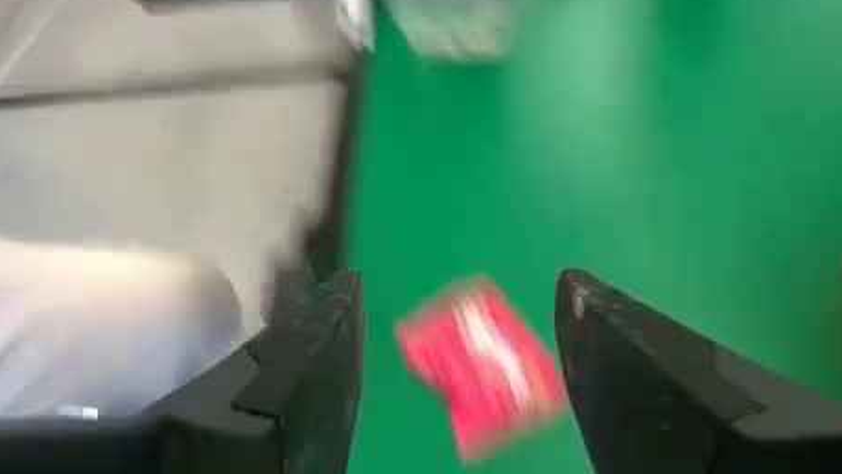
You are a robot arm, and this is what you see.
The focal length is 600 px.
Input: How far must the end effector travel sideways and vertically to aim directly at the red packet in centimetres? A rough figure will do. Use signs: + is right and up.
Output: 3, -15
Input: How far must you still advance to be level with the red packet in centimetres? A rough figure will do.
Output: 21
